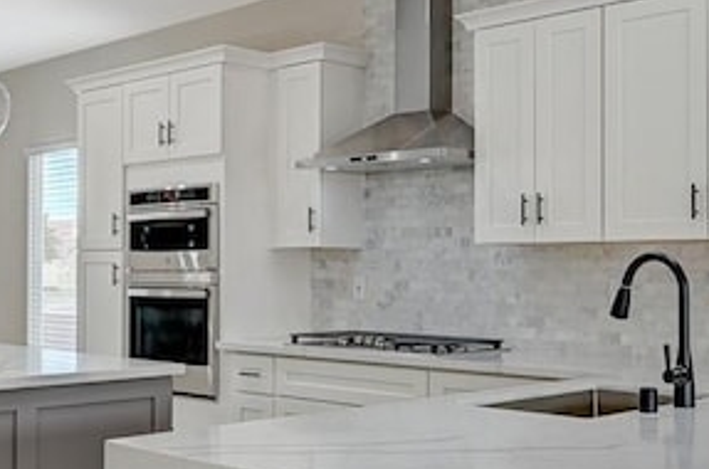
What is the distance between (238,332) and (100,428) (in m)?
1.68

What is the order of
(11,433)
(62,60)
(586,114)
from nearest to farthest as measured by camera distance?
(11,433)
(586,114)
(62,60)

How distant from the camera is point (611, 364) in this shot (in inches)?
162

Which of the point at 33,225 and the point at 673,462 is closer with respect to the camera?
the point at 673,462

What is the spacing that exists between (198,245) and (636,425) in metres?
3.49

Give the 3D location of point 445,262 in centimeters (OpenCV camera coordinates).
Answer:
(42, 13, 514)

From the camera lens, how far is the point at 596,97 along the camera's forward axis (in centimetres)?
423

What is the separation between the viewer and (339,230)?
17.6 ft

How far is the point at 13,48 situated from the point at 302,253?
2821 mm

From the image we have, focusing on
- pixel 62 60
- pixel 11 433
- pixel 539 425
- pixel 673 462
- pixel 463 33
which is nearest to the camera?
pixel 673 462

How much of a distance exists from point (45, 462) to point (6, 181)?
189 inches

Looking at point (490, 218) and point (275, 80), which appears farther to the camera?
point (275, 80)

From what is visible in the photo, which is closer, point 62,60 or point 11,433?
point 11,433

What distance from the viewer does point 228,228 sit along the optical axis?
5.34 meters

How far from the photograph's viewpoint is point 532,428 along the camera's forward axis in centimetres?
214

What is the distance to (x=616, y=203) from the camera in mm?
4158

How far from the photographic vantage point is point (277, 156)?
5498 mm

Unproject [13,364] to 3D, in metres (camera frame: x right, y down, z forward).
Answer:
(-1.19, 0.45, 3.76)

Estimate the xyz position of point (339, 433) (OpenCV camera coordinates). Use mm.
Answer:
(-29, 375, 2067)

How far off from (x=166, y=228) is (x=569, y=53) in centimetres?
231

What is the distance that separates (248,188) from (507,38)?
1559 millimetres

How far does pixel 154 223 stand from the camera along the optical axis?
571 cm

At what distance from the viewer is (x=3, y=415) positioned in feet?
11.3
